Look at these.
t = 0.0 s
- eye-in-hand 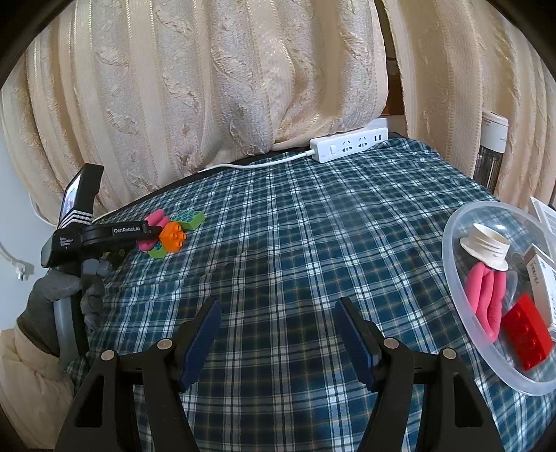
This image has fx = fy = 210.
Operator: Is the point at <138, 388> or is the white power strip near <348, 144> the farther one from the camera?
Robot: the white power strip near <348, 144>
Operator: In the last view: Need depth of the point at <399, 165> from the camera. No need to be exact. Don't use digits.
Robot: thirty-two centimetres
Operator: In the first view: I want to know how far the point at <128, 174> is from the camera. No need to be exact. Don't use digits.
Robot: forty-five centimetres
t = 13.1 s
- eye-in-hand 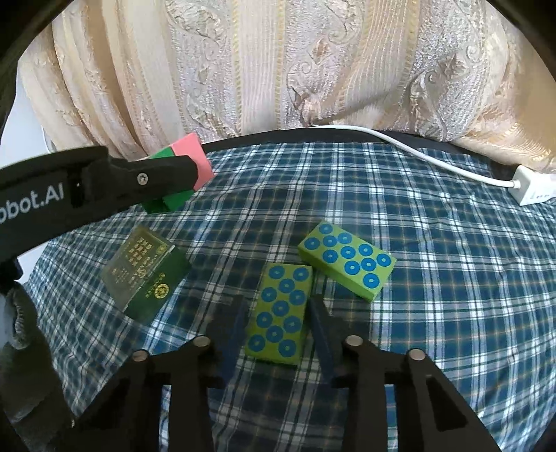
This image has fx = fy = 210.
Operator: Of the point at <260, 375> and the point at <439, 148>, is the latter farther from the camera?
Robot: yes
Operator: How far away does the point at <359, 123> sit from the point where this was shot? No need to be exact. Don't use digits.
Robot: twenty-five centimetres
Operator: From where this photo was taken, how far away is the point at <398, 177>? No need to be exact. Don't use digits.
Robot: nineteen centimetres
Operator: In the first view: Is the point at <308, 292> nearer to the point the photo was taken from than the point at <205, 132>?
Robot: yes
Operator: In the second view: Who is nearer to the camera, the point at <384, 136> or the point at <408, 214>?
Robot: the point at <408, 214>
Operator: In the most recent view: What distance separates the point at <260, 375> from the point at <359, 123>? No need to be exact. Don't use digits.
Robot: thirty-one centimetres
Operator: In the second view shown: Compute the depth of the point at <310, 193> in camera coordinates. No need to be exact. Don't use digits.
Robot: nineteen centimetres
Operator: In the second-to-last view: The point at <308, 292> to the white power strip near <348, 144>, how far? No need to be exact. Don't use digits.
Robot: thirty-two centimetres
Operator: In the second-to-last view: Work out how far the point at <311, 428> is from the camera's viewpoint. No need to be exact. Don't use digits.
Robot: ten centimetres
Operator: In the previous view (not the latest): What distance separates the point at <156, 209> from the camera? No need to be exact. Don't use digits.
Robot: forty-two centimetres
